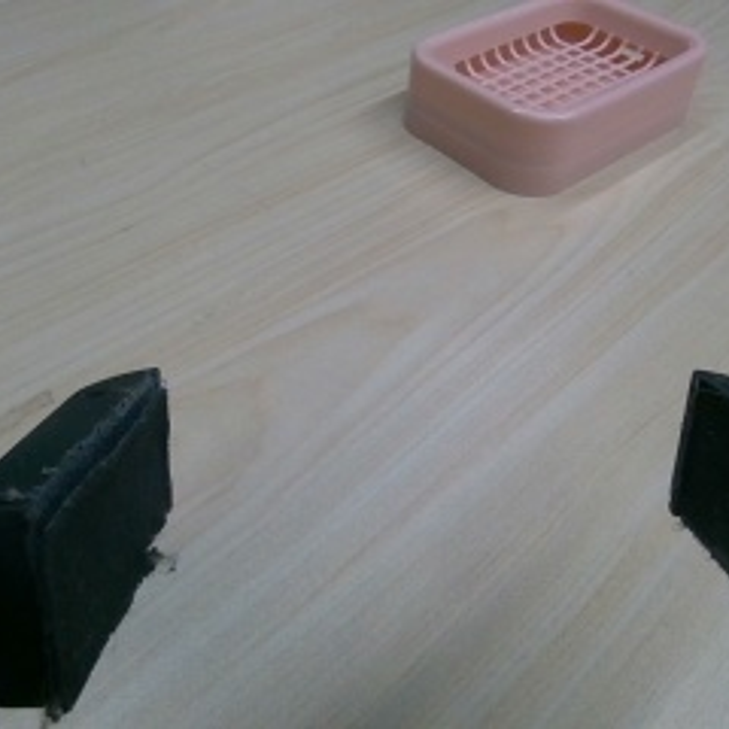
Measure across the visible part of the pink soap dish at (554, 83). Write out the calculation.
True size ≈ 12.5 cm
Opposite edges: (408, 97), (687, 97)
Apparent size = 687 - 408 = 279 px
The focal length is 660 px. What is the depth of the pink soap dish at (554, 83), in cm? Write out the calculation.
Distance = focal length · true size / apparent size = 660 · 12.5 / 279 = 29.6 cm
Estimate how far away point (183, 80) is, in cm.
32.4
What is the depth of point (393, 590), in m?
0.165
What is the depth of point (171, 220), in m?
0.255
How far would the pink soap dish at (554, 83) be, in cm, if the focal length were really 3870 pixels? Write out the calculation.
Distance = focal length · true size / apparent size = 3870 · 12.5 / 279 = 173.4 cm
